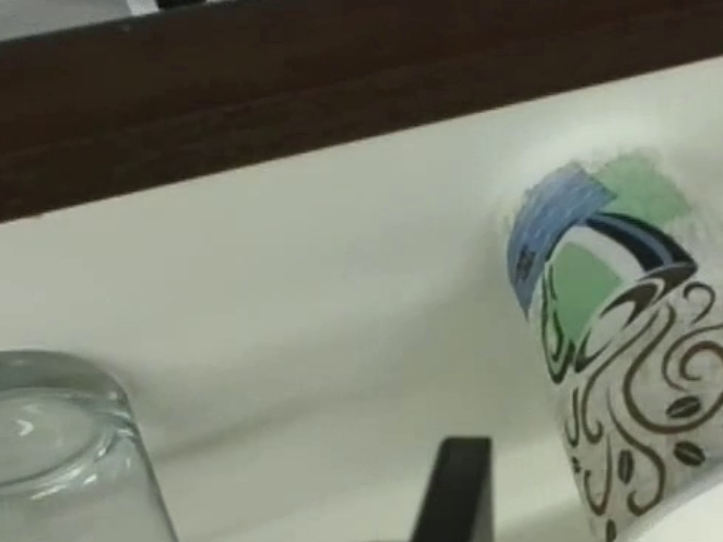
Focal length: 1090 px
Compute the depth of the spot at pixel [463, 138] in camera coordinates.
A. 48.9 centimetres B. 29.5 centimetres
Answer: B.
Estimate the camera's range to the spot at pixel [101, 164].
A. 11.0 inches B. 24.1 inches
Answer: A.
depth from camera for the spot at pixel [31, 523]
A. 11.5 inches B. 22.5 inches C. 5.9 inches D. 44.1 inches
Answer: A.
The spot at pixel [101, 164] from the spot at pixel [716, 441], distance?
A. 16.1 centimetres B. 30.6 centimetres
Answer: A.
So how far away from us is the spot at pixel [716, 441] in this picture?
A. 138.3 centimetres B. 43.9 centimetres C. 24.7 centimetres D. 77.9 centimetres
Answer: C.
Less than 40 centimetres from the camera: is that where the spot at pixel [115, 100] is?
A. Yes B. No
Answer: A.
